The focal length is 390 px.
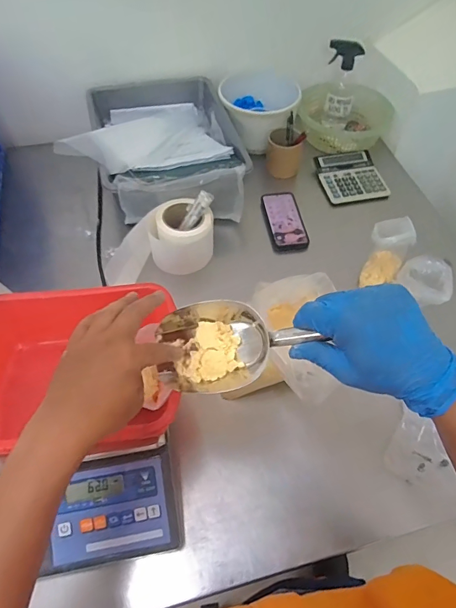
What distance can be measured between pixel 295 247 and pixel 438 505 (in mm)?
548

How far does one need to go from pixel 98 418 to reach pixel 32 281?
562mm

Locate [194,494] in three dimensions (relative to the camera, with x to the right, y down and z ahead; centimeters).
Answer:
(-4.9, 28.1, 56.9)

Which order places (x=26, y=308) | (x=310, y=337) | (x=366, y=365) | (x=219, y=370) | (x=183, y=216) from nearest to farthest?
(x=366, y=365) → (x=310, y=337) → (x=219, y=370) → (x=26, y=308) → (x=183, y=216)

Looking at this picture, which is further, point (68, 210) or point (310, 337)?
point (68, 210)

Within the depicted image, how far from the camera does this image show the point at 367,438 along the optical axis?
2.039 feet

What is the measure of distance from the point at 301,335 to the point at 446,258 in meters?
0.671

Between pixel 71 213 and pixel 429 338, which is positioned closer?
pixel 429 338

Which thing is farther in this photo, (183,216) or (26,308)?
(183,216)

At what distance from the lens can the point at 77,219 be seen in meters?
0.908

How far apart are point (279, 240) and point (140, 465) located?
0.550 m

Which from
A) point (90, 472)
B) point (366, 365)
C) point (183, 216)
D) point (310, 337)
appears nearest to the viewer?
point (366, 365)

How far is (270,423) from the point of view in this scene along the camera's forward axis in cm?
63.6

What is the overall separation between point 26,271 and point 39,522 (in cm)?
63.8

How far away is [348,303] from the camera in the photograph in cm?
32.5

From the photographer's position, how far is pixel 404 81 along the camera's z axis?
1.032 m

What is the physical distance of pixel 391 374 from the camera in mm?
315

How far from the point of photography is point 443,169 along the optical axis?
3.476 ft

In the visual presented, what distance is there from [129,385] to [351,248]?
750 mm

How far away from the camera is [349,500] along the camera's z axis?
1.954ft

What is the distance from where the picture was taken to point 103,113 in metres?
1.048

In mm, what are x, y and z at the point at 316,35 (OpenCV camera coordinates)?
(223, -674, 1011)

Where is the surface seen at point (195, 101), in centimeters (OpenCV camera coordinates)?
(-8.7, -54.4, 108.3)
